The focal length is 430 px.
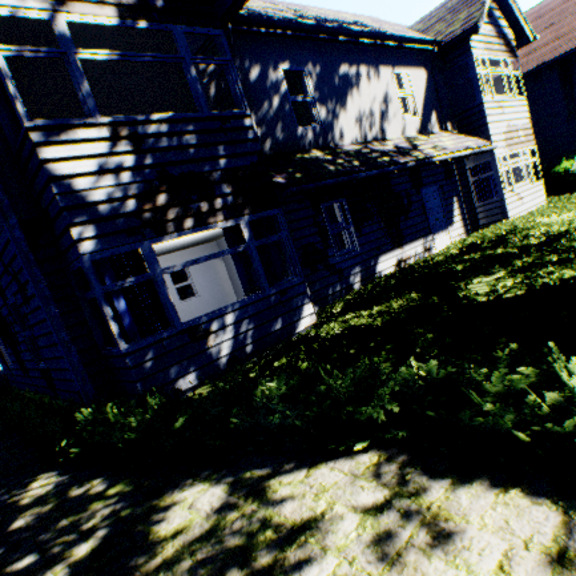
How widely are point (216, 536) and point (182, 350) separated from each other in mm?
4118

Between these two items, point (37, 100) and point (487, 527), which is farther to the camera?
point (37, 100)

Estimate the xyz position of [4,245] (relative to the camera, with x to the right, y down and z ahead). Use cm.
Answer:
(-495, -69, 773)

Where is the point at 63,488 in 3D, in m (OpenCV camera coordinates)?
(-3.24, 2.91, 5.93)

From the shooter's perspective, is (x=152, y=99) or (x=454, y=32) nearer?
(x=454, y=32)

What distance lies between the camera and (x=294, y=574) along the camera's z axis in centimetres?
291

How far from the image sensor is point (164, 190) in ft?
25.1

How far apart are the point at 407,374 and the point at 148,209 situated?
17.0 feet

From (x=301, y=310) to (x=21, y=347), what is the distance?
6.93 m

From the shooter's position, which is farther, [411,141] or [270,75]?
[411,141]

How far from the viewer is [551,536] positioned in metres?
2.66

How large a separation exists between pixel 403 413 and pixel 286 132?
28.6ft

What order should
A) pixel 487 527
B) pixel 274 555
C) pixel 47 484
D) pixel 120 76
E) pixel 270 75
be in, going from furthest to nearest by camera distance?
1. pixel 120 76
2. pixel 270 75
3. pixel 47 484
4. pixel 274 555
5. pixel 487 527

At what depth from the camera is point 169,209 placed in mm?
7653

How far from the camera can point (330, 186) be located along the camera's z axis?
10.1 m

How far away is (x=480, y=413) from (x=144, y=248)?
571cm

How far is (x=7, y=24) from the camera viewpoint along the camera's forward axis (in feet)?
44.3

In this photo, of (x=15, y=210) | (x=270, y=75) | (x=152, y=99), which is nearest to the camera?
(x=15, y=210)

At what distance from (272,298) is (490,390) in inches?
215

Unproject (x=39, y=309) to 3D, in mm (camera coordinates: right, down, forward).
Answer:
(-4304, 410, 7517)

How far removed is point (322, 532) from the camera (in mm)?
3249

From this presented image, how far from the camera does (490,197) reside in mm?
16950

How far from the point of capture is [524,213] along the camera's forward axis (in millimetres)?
17324
